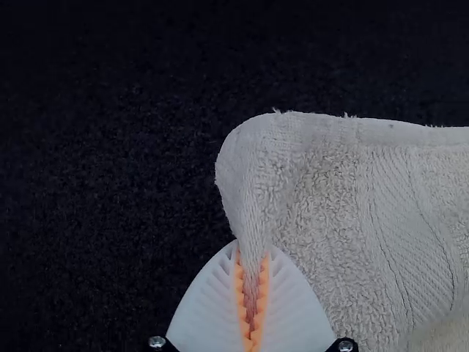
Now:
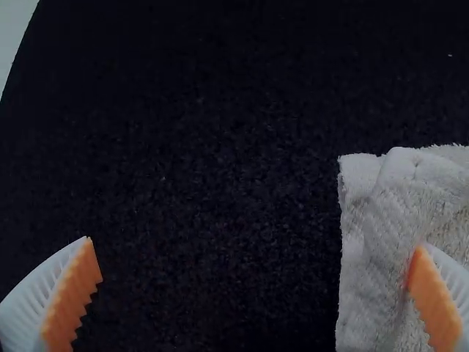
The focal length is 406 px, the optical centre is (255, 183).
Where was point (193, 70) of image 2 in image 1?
[50, 320]
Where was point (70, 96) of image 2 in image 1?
out of view
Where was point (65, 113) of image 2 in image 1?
out of view
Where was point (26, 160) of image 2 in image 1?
out of view
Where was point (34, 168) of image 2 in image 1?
out of view
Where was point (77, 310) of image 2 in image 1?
on the gripper
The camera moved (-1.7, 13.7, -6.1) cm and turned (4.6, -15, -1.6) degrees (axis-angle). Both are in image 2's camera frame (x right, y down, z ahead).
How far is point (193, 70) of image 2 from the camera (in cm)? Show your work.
Same point in image 1: (50, 320)
Lens distortion: too large to triangulate
Depth by eye: about 22.3 cm
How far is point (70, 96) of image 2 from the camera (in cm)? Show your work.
Same point in image 1: out of view, so can't triangulate
Depth by eye: about 23.7 cm
